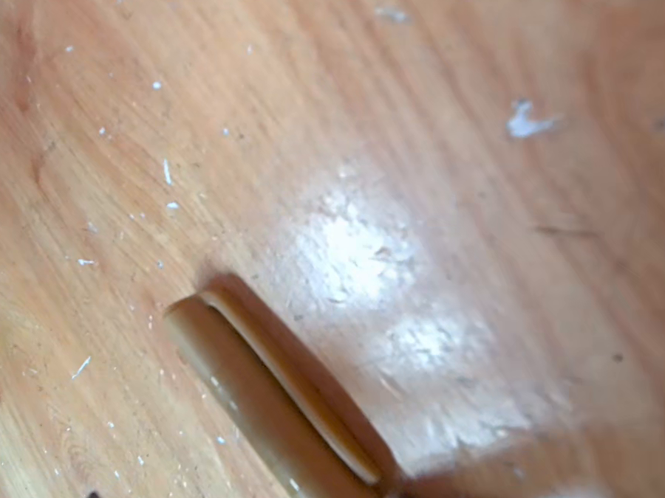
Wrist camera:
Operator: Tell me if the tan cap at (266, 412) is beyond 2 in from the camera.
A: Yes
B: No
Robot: A: Yes
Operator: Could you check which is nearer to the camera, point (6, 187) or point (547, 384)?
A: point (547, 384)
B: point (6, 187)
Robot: A: point (547, 384)
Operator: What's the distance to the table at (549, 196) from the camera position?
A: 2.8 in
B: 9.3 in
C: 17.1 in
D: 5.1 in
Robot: A: 2.8 in
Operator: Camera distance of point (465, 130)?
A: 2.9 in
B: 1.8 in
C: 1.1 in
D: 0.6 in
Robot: A: 2.9 in
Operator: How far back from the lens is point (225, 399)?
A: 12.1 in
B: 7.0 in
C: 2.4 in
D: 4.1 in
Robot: D: 4.1 in
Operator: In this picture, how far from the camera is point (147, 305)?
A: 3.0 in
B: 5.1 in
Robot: B: 5.1 in
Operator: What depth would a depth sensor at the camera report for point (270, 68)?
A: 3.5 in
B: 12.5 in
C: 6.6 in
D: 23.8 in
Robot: A: 3.5 in
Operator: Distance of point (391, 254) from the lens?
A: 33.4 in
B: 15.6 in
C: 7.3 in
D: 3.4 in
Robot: D: 3.4 in
